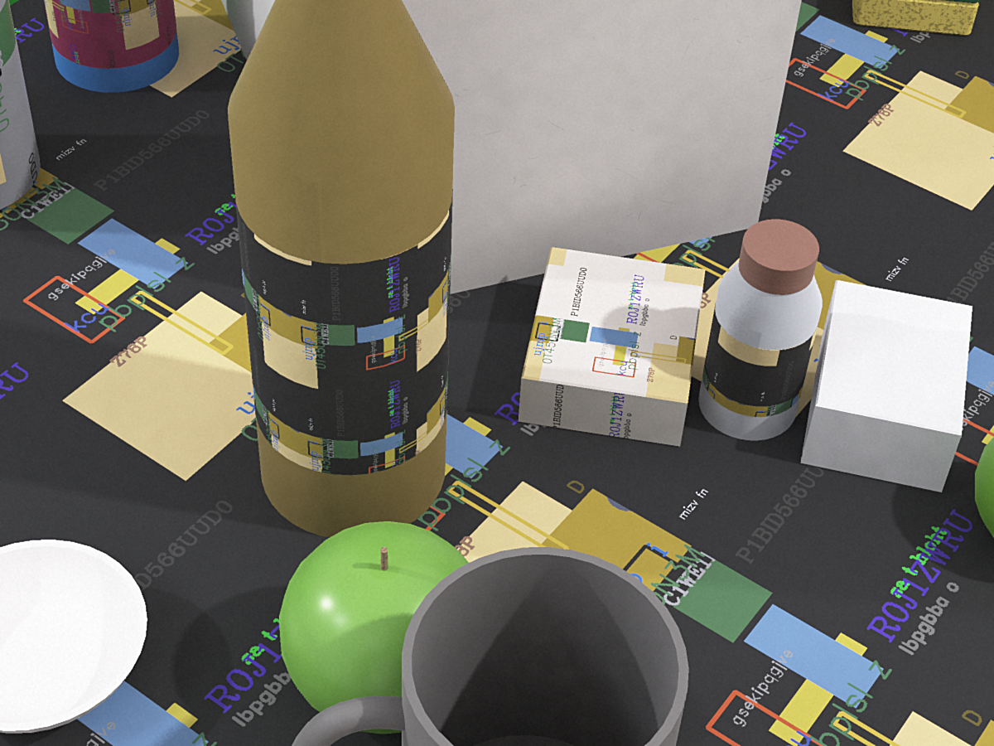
* **straight-line distance the box at (889, 386) to pixel (940, 205):** 17.1 centimetres
* **pixel (446, 146) depth value:** 58.2 centimetres
* **pixel (393, 577)/the box at (889, 386) farther from lens:** The box at (889, 386)
* **front-most of pixel (617, 413), pixel (940, 205):** Pixel (617, 413)
* **pixel (149, 37)/pixel (904, 371) farther from lens:** Pixel (149, 37)
* **viewer distance to the bottle at (762, 332):** 69.5 centimetres
* **camera depth of pixel (773, 303):** 69.0 centimetres
